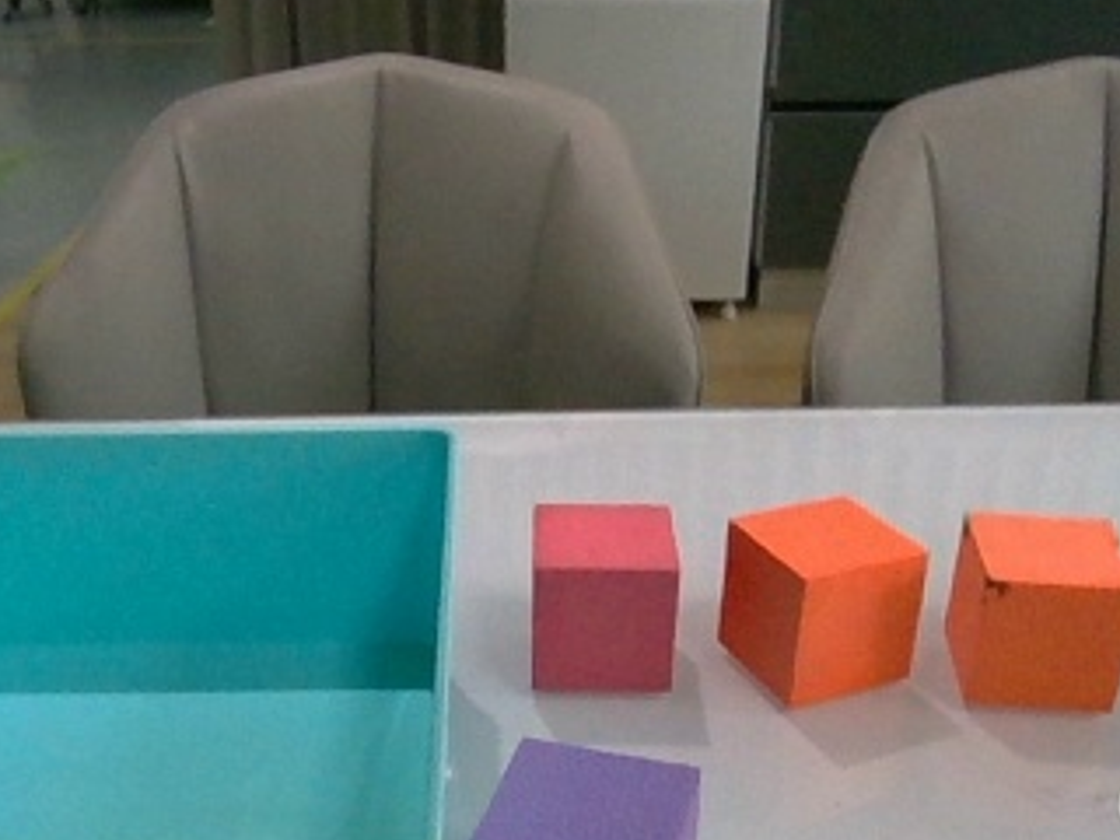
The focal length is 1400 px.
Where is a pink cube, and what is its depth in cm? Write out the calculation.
Position in the image: (603, 558)
Endpoints: (605, 505), (605, 691)
Span in pixels = 691 - 505 = 186 px
Real span ≈ 7.8 cm
Distance from the camera = focal length * real span / span in pixels = 1400 * 7.8 / 186 = 58.7 cm
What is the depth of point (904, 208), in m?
1.02
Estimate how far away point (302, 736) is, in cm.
56.6
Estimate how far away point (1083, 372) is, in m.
1.08
